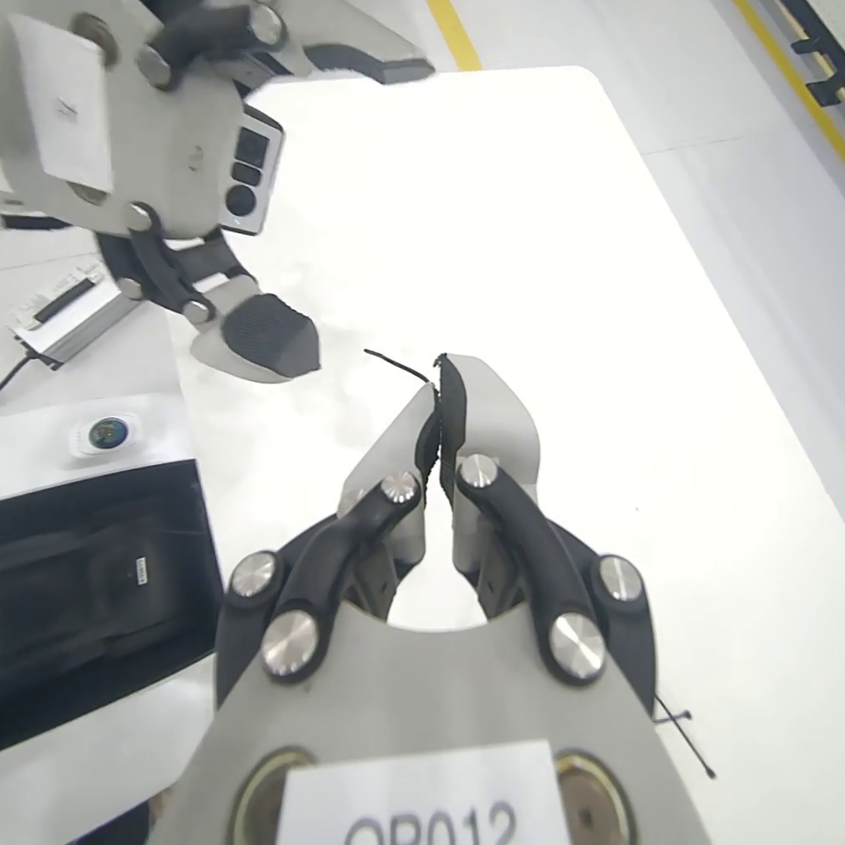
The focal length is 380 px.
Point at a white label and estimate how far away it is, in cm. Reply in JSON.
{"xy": [496, 794], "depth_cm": 4.3}
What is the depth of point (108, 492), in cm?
56.6
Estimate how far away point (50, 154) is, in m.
0.113
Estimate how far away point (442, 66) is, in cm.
134.5
